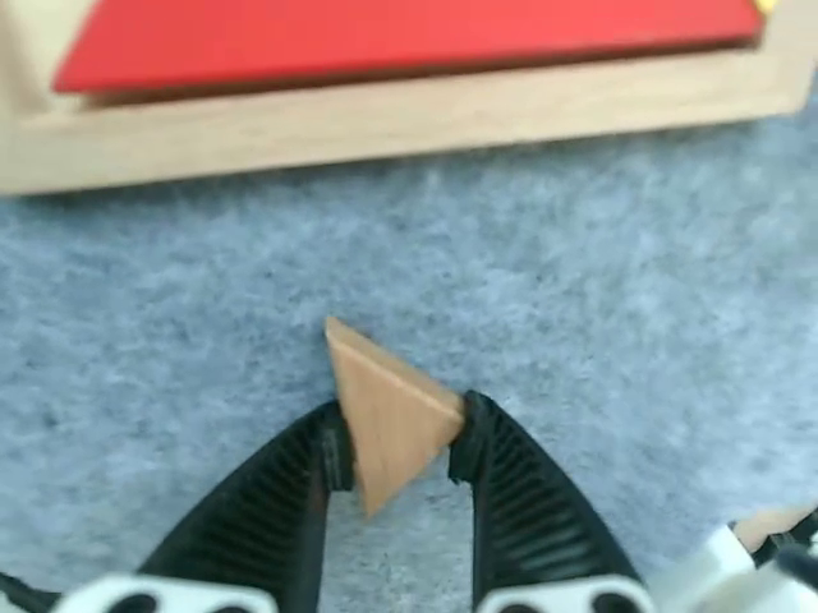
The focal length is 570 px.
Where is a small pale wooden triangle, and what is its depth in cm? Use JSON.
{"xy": [387, 406], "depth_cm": 10.6}
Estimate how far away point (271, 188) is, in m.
0.091
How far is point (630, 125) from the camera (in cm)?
8.8
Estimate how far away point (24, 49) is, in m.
0.073
